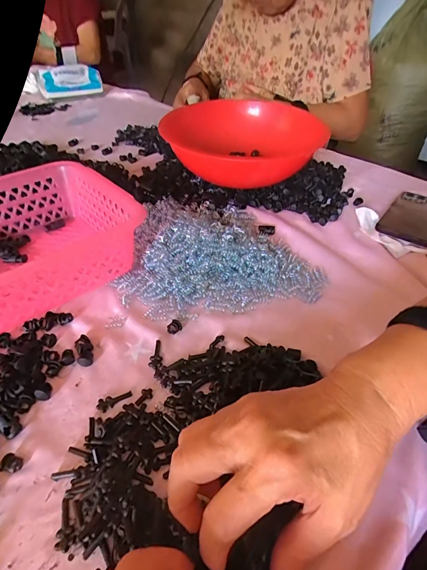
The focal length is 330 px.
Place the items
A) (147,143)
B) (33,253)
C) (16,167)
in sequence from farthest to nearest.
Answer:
(147,143) > (16,167) > (33,253)

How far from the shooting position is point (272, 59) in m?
0.77

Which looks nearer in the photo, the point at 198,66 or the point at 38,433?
the point at 38,433

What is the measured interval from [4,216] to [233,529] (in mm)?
435

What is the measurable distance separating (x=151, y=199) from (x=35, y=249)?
0.17 metres

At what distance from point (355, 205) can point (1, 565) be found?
0.56m

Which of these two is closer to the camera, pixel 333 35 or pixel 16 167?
pixel 16 167

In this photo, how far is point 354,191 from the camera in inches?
21.69

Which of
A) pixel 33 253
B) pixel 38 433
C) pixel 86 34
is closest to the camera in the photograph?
pixel 38 433

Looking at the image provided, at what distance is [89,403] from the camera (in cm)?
28.3

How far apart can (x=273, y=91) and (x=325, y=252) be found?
0.55 m

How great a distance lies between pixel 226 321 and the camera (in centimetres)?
34.7

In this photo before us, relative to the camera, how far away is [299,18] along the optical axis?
2.377ft

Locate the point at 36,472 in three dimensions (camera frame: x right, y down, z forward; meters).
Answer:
(-0.129, 0.136, 0.244)

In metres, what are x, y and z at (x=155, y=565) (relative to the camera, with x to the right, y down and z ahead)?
(-0.029, 0.141, 0.168)

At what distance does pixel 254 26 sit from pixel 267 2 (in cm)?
10.5

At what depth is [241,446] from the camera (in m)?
0.19

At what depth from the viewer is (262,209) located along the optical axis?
507mm

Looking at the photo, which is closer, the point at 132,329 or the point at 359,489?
the point at 359,489

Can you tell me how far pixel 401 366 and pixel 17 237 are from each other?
452 mm

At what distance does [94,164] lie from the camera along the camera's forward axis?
0.61 metres

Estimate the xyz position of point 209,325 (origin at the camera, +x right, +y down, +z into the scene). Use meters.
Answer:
(-0.004, 0.042, 0.344)

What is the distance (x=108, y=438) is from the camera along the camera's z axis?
10.00 inches
